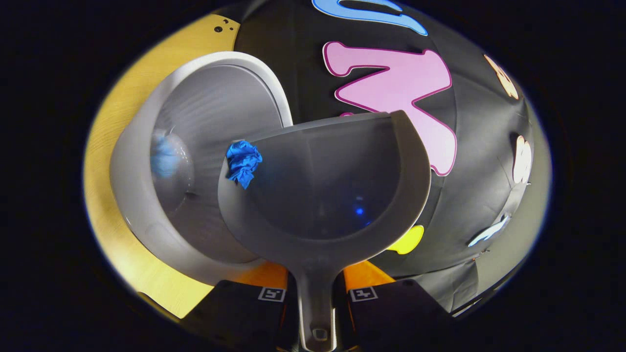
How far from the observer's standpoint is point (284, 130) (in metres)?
0.165

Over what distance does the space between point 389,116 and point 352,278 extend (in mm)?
176

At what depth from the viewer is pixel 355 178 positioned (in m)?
0.146

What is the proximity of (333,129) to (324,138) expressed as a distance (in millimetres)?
15

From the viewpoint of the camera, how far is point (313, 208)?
15.1 cm

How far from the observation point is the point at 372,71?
23.7 centimetres

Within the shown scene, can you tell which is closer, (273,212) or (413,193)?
(413,193)

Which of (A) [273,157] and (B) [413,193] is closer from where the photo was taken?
(B) [413,193]

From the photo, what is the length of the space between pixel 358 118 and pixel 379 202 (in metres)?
0.101

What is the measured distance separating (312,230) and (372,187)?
7.5cm

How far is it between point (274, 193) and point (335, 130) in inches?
3.82

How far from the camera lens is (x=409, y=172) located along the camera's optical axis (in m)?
0.126

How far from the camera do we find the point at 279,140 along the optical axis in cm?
16.4

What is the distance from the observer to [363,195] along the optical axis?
14.2cm

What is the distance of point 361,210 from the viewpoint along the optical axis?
0.141 metres

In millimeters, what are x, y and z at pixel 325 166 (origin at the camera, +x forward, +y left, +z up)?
(152, -12, 14)

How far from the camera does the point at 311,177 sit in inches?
6.07

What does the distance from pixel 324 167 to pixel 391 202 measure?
0.246 feet

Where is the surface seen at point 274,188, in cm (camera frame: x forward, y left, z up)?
(16.0, 4.2, -1.1)

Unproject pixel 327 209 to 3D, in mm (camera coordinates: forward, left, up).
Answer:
(148, -13, -33)
